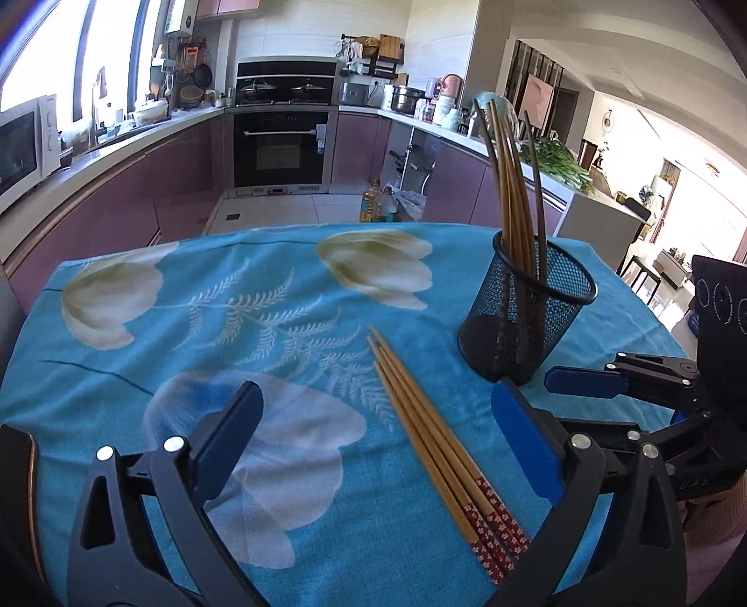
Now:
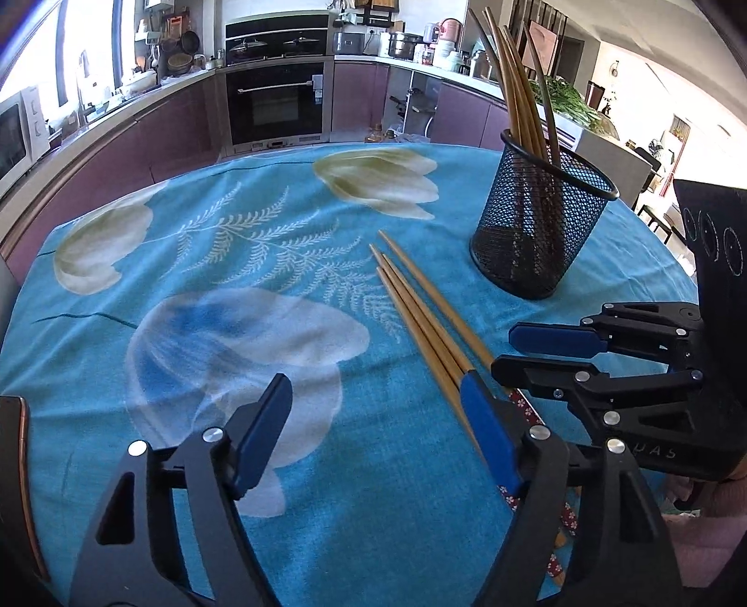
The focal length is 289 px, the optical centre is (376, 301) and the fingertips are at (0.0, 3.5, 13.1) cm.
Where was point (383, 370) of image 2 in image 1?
[377, 454]
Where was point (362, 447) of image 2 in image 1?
[359, 516]
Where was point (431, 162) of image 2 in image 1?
[426, 245]
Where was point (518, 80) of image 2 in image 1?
[512, 170]
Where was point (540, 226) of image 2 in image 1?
[523, 323]
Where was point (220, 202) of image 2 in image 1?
[229, 279]
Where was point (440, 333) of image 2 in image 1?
[426, 422]
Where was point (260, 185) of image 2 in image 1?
[266, 263]
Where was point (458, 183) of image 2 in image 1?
[451, 267]
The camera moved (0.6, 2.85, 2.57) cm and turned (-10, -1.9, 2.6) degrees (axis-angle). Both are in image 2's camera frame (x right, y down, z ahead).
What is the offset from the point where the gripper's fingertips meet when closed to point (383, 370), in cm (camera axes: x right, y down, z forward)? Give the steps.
Same point in image 1: (377, 454)
Lens distortion: too large to triangulate
Depth by eye ≈ 14.4 cm
Right of the camera = (x − centre x) × depth / focal length = (383 − 376) × 14.4 / 289 = 0.3 cm
Down from the camera = (y − centre y) × depth / focal length = (370 − 301) × 14.4 / 289 = 3.4 cm
Offset = (right, down, depth) − fingertips = (0.3, 3.4, 14.4) − (0.0, 3.5, 13.1) = (0.3, -0.1, 1.3) cm
Would the fingertips close on that exact spot? maybe
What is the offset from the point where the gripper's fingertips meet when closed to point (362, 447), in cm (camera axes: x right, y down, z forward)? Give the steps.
Same point in image 1: (359, 516)
Lens distortion: too large to triangulate
Depth by eye ≈ 11.7 cm
Right of the camera ≈ -0.6 cm
Down from the camera ≈ 6.5 cm
Offset = (right, down, depth) − fingertips = (-0.6, 6.5, 11.7) − (0.0, 3.5, 13.1) = (-0.6, 3.0, -1.4) cm
Would the fingertips close on that exact spot? no
